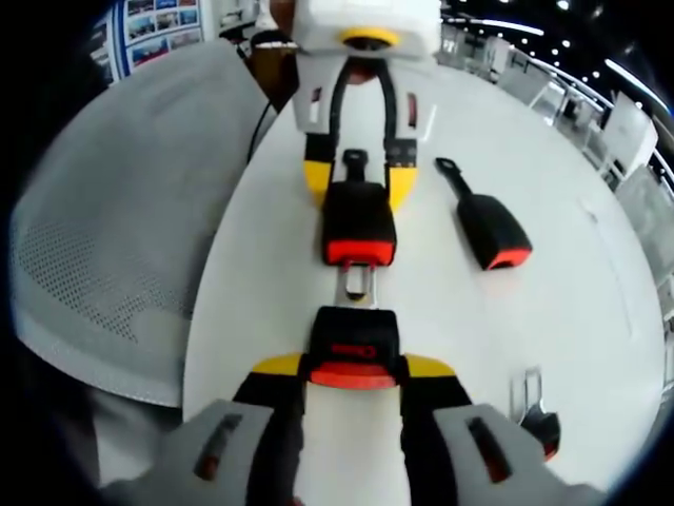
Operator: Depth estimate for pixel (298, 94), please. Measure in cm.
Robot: Approximately 12.0 centimeters.
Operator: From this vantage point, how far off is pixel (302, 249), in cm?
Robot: Estimated at 17.1 centimeters.
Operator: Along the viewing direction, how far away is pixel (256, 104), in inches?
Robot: I'd say 10.9 inches.
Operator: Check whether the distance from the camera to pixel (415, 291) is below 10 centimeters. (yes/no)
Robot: No.
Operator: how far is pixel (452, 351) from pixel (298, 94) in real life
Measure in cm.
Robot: Around 20.4 centimeters, point to point.
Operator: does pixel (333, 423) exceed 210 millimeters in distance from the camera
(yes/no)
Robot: No.
